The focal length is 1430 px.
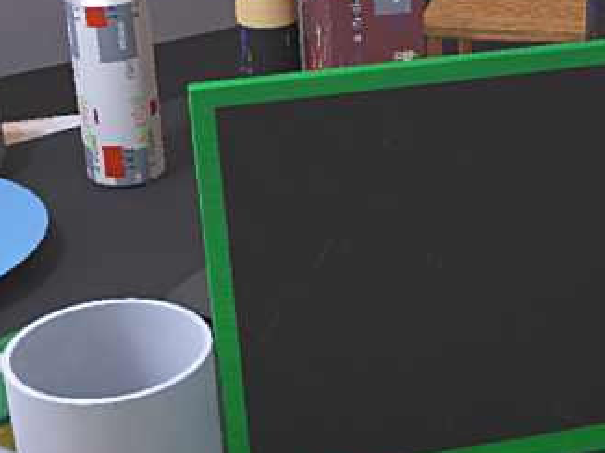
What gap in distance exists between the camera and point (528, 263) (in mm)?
628

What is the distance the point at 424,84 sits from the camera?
1.953 ft

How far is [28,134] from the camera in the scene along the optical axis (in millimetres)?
1096

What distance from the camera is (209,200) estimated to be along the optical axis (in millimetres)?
594

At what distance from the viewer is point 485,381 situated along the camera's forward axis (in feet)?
2.10

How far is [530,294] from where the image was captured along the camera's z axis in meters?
0.63

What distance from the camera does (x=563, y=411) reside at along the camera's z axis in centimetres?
65.4
